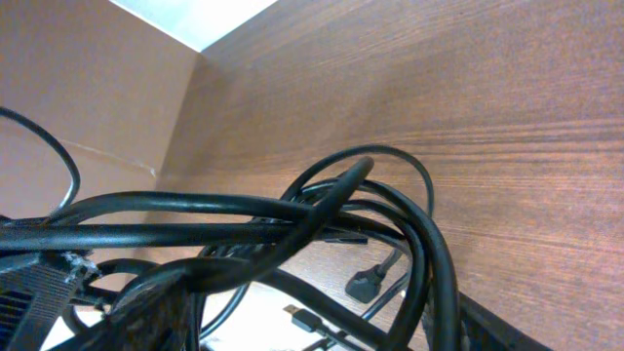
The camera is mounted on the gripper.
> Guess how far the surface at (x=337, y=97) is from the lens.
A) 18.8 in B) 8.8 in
A
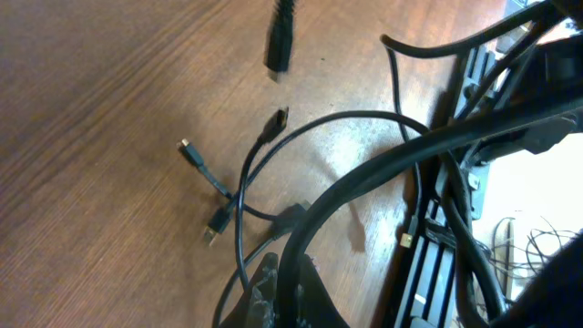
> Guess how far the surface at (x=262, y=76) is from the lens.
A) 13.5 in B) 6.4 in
A
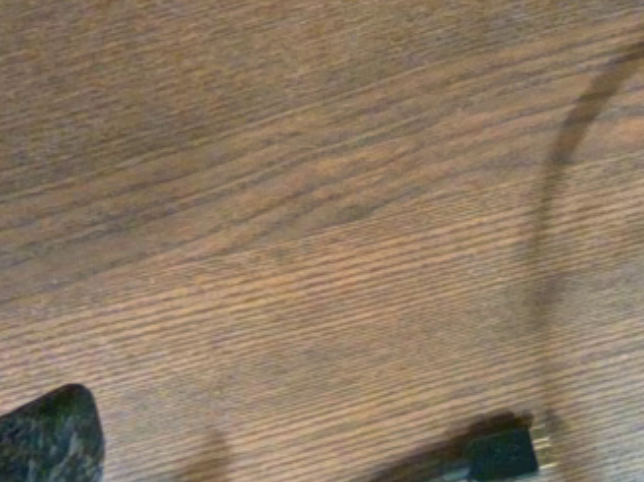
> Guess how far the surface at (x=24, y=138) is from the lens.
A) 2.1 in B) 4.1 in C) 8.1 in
C
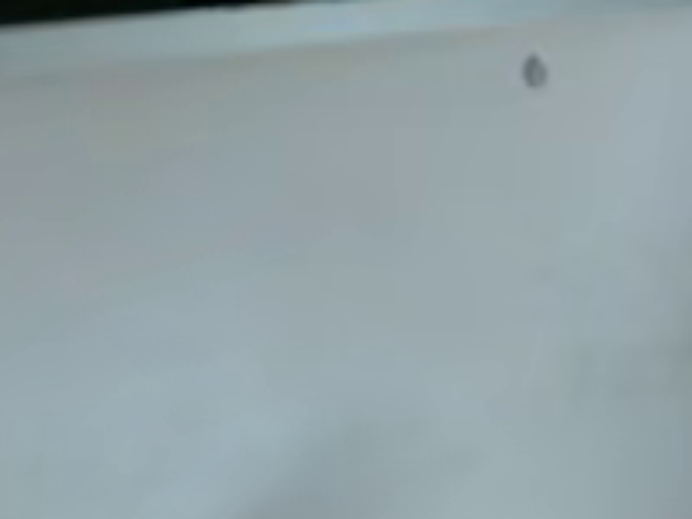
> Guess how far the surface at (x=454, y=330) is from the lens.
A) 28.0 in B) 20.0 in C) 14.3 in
A
